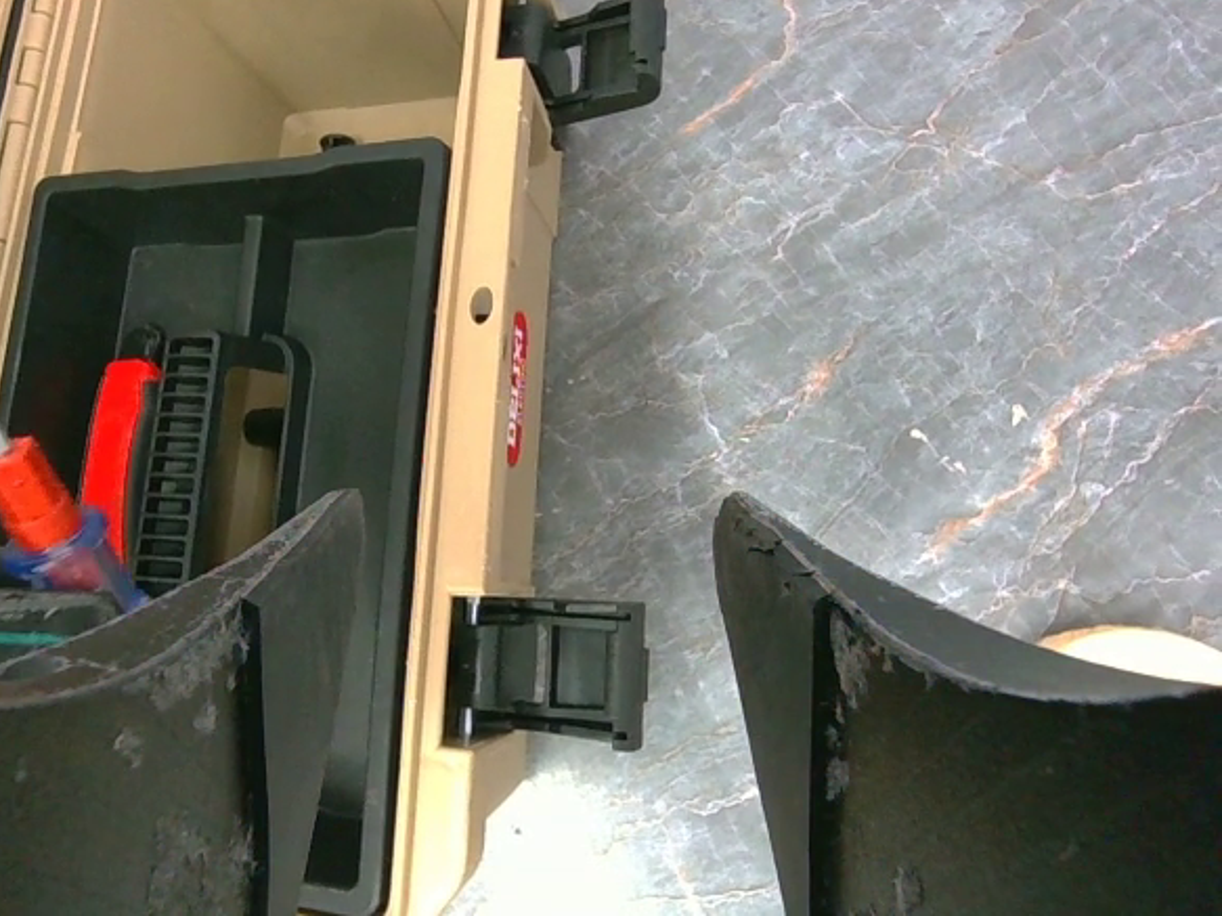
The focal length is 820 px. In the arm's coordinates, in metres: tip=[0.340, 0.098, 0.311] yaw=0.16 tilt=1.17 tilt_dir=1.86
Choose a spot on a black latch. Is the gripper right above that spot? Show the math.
Black latch: pixel (552, 671)
Going straight down, the gripper lands at: (705, 592)
Gap right in the image ≈ -0.046 m
Gap up in the image ≈ -0.034 m
Image right, in the arm's axes = (cos(yaw), sin(yaw)) = (cos(0.16), sin(0.16)) = (0.987, 0.159)
Image up, in the arm's axes = (-sin(yaw), cos(yaw)) = (-0.159, 0.987)
Move = gap right × image right + gap up × image up = -0.046 × (0.987, 0.159) + (-0.034) × (-0.159, 0.987) = (-0.040, -0.041) m
Goal = tip + move = (0.340, 0.098) + (-0.040, -0.041) = (0.300, 0.057) m
Length of the move = √((-0.040)² + (-0.041)²) = 0.057 m
Lined up (within 0.02 m)? 0.057 ≥ 0.02, so no
